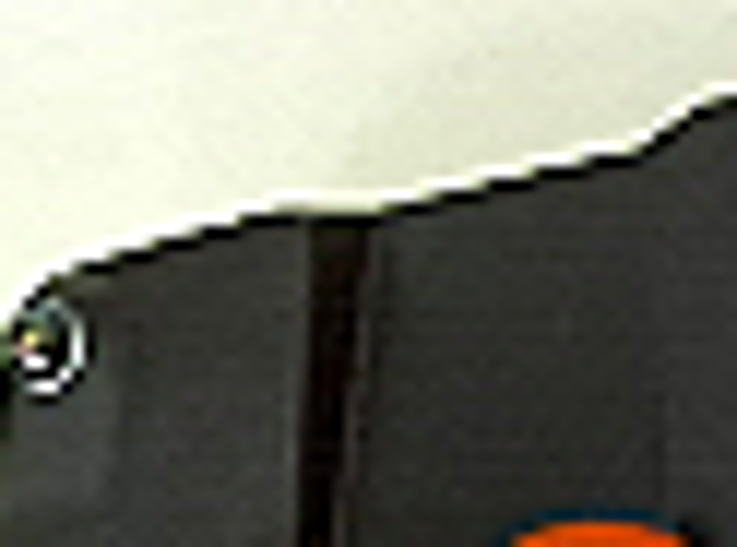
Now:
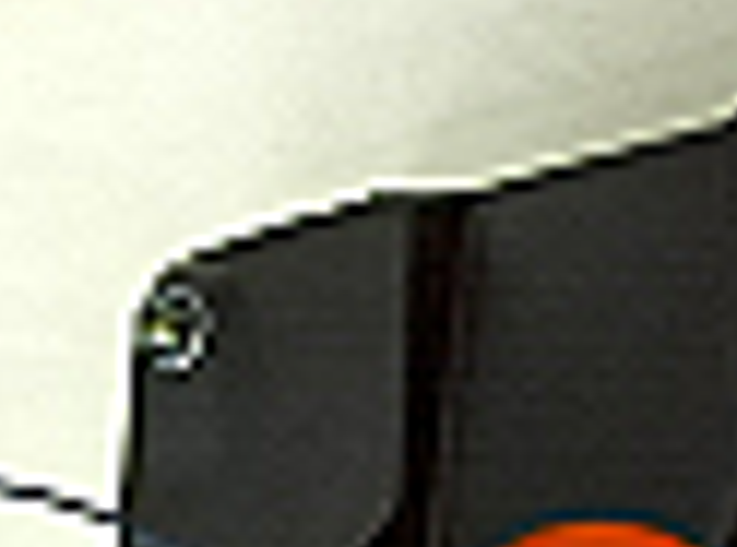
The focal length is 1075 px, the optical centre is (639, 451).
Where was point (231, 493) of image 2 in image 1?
[107, 529]
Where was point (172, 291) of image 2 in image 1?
[47, 308]
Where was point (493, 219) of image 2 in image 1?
[401, 241]
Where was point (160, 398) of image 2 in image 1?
[28, 425]
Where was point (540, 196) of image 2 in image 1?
[454, 217]
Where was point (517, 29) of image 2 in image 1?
[428, 51]
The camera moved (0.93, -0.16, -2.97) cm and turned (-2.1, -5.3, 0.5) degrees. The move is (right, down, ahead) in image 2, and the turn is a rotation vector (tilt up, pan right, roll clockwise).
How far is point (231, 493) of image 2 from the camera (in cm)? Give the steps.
Same point in image 1: (107, 529)
Lens distortion: small
Without the rotation = (107, 529) rotated by (2.1, 5.3, -0.5) degrees = (227, 491)
Shift in x = 227 - 231 = -4 px, too small to triangulate
Depth by eye ≈ 63.8 cm
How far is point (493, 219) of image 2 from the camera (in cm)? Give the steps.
Same point in image 1: (401, 241)
Lens distortion: small
Without the rotation = (401, 241) rotated by (2.1, 5.3, -0.5) degrees = (500, 205)
Shift in y = 205 - 219 = -14 px
Pixels from centre = 205 - 451 = -246 px
Depth = (focal length * move down - pixels from centre * move ahead) / shift = (1075 * (-0.16) - (-246) * (-2.97)) / (-14) = (-172 - 730.62) / (-14) = -902.62 / (-14) = 64.5 cm
